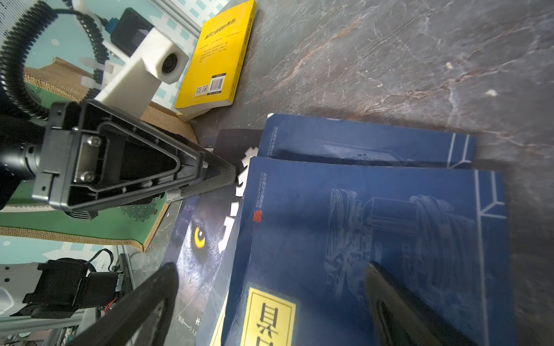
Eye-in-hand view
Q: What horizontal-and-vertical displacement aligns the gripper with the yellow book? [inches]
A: 4.6 inches to the left; 1.9 inches up.
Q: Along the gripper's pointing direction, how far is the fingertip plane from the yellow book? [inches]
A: 12.1 inches.
